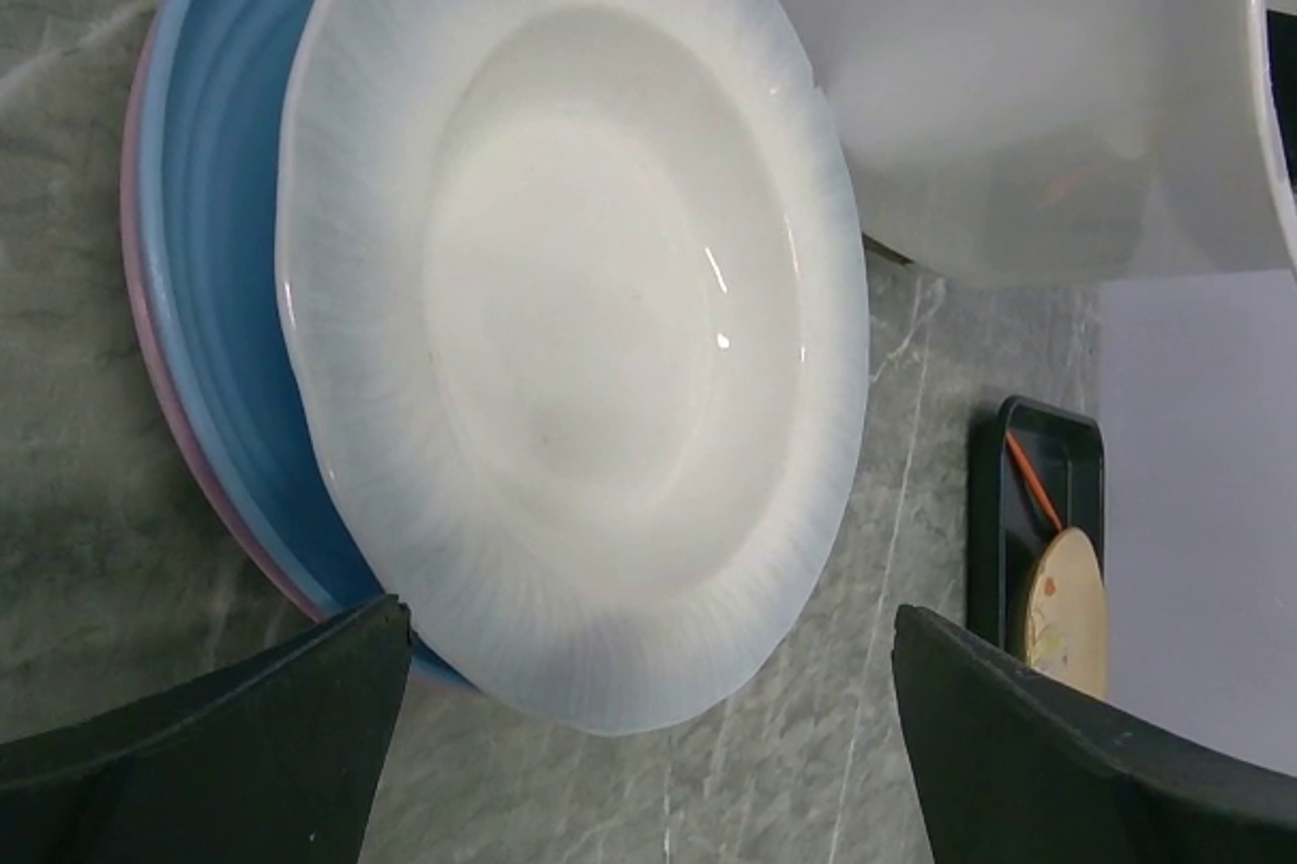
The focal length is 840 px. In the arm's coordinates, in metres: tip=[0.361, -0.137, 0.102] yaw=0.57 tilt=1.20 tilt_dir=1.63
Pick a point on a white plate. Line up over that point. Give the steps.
White plate: pixel (573, 284)
Spot straight below the gripper: (503, 611)
Error right in the picture ≈ 0.039 m
Error up in the picture ≈ 0.085 m
Picture right, in the arm's axes = (cos(yaw), sin(yaw)) = (cos(0.57), sin(0.57)) = (0.842, 0.540)
Picture up, in the arm's axes = (-sin(yaw), cos(yaw)) = (-0.540, 0.842)
Move = error right × picture right + error up × picture up = 0.039 × (0.842, 0.540) + 0.085 × (-0.540, 0.842) = (-0.013, 0.093) m
Target = tip + move = (0.361, -0.137) + (-0.013, 0.093) = (0.348, -0.044) m
Length of the move = √((-0.013)² + 0.093²) = 0.094 m
Lined up to begin with (within 0.02 m)? 0.094 ≥ 0.02, so no
